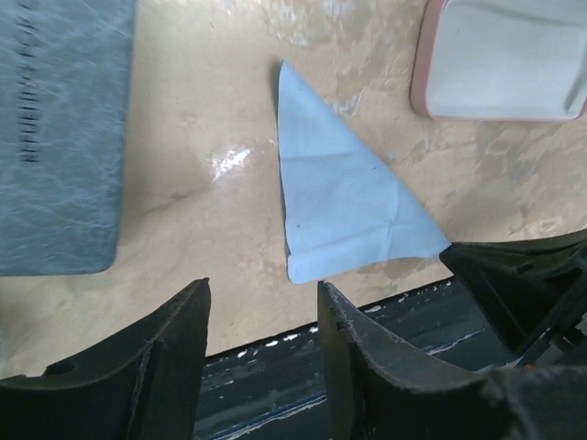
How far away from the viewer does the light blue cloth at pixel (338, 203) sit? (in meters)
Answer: 0.241 meters
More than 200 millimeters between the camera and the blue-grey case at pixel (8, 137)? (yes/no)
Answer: no
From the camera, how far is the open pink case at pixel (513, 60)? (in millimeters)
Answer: 262 millimeters
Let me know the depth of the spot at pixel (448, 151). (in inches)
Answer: 10.6 inches
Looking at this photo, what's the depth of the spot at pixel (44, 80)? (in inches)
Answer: 4.9 inches
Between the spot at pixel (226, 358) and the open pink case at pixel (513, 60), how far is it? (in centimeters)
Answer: 26.9 centimeters
